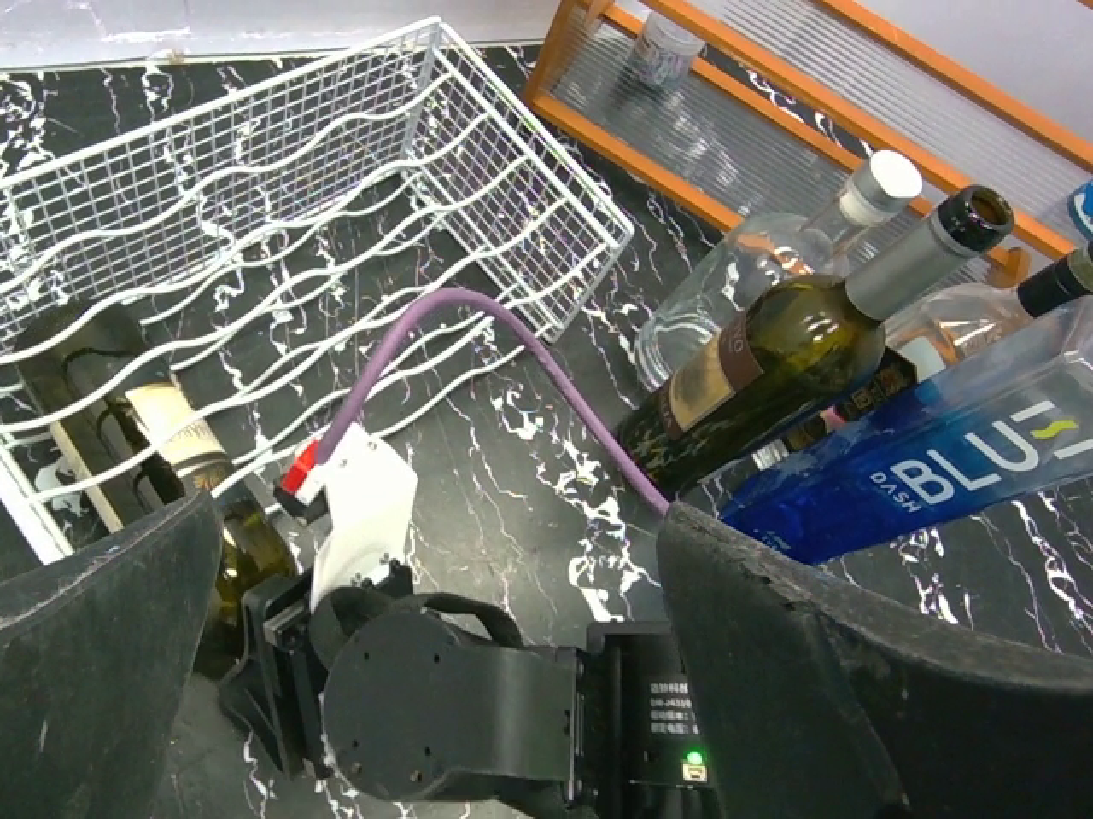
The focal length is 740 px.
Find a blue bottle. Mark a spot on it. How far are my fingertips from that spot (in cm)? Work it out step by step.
Where the fingertips would meet: at (432, 505), depth ≈ 14.9 cm
Blue bottle: at (1052, 408), depth ≈ 32.7 cm
Forward = object depth − fingertip depth = 32.7 − 14.9 = 17.8 cm
Right of the fingertips ≈ 27.5 cm
Down from the fingertips ≈ -2.1 cm
Straight-line distance = √(forward² + right² + down²) = √(17.8² + 27.5² + (-2.1)²) = 32.8 cm
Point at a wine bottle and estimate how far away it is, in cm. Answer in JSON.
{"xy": [67, 374], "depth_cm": 40.5}
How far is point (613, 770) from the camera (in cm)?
25.9
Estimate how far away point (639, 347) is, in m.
0.587
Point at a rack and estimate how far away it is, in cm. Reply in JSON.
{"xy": [209, 234], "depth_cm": 55.2}
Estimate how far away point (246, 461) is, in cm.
49.0
